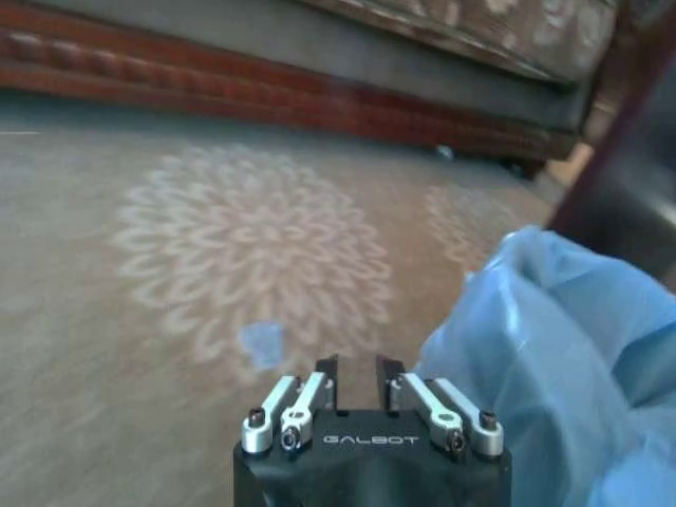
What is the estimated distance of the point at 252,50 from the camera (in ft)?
1.888

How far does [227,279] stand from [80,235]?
185 mm

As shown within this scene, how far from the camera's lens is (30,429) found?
298 mm

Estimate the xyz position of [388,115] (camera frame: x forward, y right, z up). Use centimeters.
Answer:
(76.4, 10.0, 23.6)

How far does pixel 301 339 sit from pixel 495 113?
0.793 metres

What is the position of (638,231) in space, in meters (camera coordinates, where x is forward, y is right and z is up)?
(0.542, 0.469, 0.030)

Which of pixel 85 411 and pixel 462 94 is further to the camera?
pixel 462 94

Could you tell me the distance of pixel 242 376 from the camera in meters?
0.402

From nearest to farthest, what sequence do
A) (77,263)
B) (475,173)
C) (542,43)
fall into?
(77,263), (542,43), (475,173)

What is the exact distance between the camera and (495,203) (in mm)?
1007

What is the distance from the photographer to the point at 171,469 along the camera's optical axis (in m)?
0.320

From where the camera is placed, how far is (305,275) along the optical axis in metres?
0.543

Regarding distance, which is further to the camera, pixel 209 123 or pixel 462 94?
pixel 462 94

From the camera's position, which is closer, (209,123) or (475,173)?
(209,123)

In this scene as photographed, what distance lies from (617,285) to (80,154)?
67.4 cm

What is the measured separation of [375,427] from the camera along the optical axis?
130 millimetres

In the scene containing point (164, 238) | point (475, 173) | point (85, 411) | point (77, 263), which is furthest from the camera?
point (475, 173)

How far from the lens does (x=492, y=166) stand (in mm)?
1195

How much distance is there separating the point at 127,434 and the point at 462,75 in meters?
0.838

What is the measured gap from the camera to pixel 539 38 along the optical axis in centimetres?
75.8

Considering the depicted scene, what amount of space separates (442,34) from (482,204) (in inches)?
17.30

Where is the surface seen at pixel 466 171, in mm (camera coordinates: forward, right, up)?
(1071, 384, 200)

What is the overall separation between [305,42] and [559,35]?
1.984 ft
